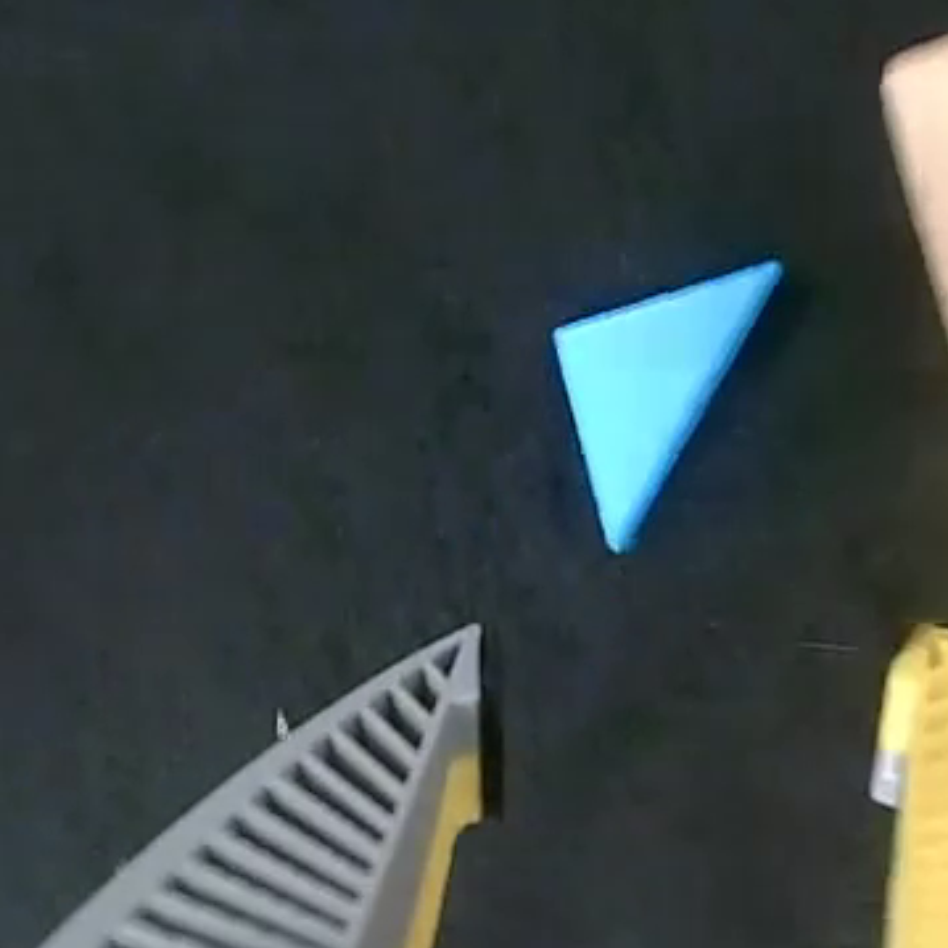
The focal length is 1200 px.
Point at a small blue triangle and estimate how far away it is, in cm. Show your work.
Pixel: (656, 392)
Edges: (558, 328), (707, 413)
Size in the image = sqrt((707 - 558)^2 + (413 - 328)^2) = 172 px
True size ≈ 2.4 cm
Depth = focal length * true size / size in the image = 1200 * 2.4 / 172 = 16.7 cm
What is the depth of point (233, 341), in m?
0.185
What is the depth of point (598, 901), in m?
0.188
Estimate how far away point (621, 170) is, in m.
0.171
